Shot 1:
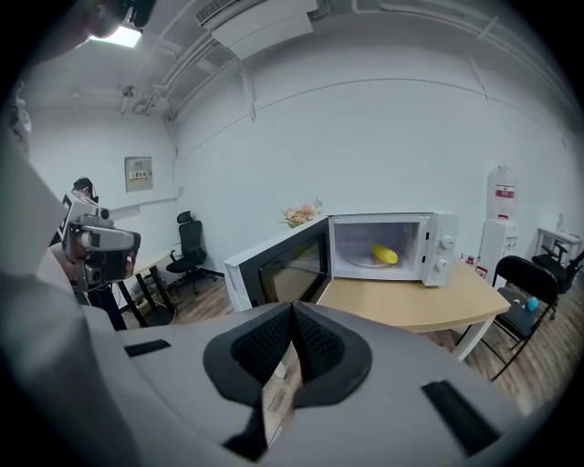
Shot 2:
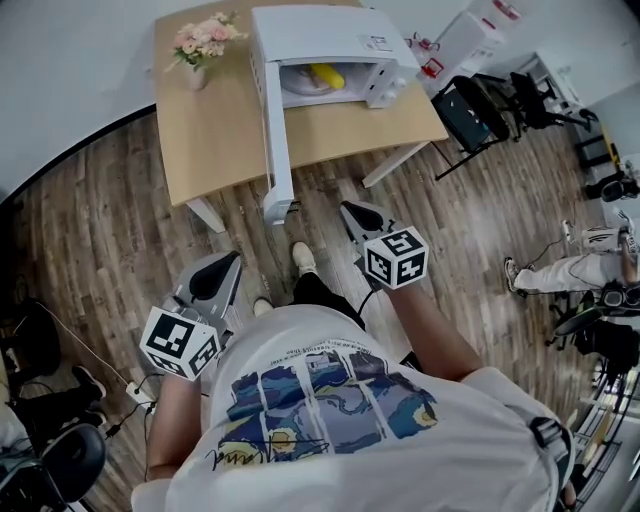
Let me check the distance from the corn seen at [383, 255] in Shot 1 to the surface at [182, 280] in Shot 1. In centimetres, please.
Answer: Straight line: 265 cm.
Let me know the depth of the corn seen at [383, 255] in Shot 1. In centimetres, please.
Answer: Its depth is about 45 cm.
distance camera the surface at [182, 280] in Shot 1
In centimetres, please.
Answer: Close to 184 cm.
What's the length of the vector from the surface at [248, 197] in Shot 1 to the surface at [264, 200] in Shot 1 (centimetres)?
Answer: Best guess: 20 cm.
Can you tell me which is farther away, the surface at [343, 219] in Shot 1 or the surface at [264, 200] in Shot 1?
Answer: Probably the surface at [264, 200] in Shot 1.
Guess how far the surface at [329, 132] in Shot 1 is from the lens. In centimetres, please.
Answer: The depth is 106 cm.
